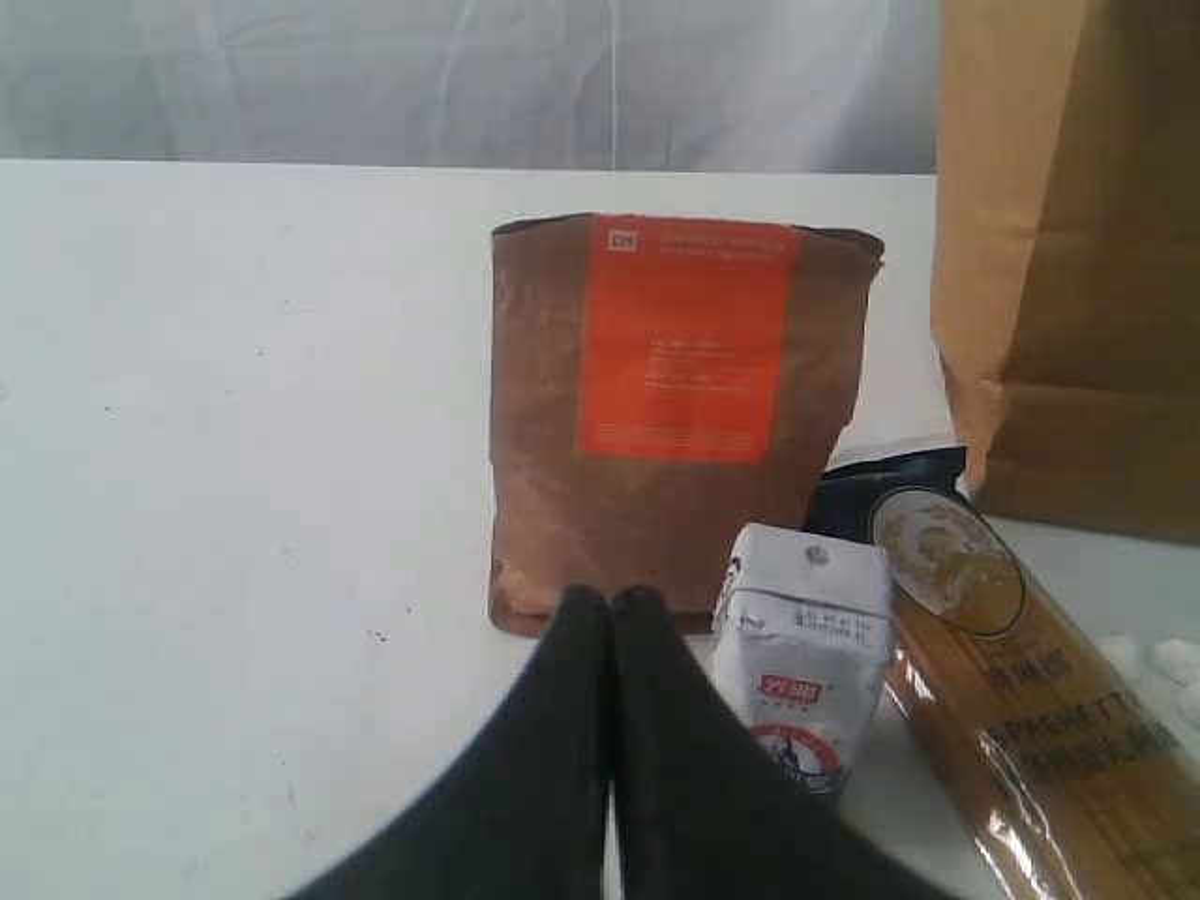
Question: What's the z-distance of the pouch @ x=677, y=405 from the camera?
A: 17.0 cm
B: 30.7 cm
C: 9.4 cm
D: 55.6 cm
Answer: B: 30.7 cm

Question: Compared to 5 cm, is the pouch @ x=677, y=405 wider?
A: No
B: Yes
Answer: B: Yes

Question: Which one is less deep in the scene, the spaghetti packet @ x=1024, y=694 or the carton @ x=812, y=645?
A: the spaghetti packet
B: the carton
Answer: B: the carton

